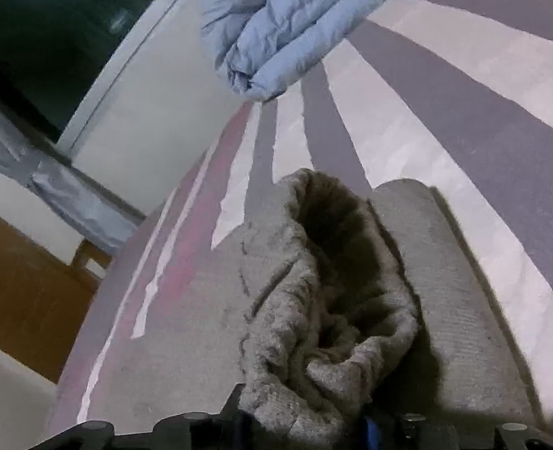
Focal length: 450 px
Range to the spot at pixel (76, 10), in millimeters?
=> 1563 millimeters
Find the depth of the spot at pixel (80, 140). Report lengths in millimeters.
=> 1749 millimeters
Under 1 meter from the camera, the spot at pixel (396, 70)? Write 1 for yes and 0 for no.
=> 1
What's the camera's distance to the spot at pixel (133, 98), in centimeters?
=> 167.3 centimeters
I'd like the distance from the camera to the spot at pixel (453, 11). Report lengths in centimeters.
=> 38.8 centimeters
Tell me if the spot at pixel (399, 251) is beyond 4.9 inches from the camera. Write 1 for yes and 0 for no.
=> 1
